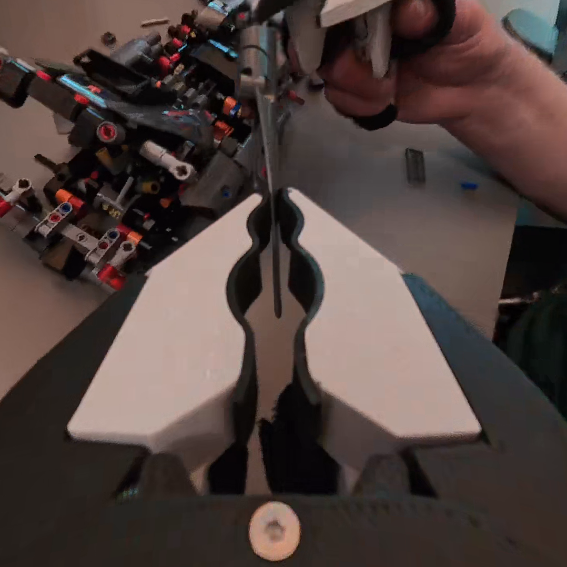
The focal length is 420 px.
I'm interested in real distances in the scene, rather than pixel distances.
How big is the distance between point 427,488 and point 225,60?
305 millimetres

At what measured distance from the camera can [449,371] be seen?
2.97 inches

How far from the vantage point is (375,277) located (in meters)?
0.095

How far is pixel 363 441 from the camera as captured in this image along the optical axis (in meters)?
0.069

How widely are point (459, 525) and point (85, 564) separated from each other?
43mm

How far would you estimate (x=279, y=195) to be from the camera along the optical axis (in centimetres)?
13.0

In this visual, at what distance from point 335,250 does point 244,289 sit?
24mm

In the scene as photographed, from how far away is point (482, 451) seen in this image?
0.213 feet

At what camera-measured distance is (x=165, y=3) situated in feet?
1.132

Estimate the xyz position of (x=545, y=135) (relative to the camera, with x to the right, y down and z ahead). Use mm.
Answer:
(203, -117, 321)

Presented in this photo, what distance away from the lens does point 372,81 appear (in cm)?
24.9

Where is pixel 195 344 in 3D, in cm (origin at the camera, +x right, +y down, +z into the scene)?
(-1.6, 1.1, 7.9)

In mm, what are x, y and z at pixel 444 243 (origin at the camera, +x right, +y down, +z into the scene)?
(129, -35, 342)

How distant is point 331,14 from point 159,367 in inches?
5.76

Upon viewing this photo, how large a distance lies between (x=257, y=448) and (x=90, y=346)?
198 mm

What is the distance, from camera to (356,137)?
355 millimetres

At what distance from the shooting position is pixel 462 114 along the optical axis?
0.995 feet
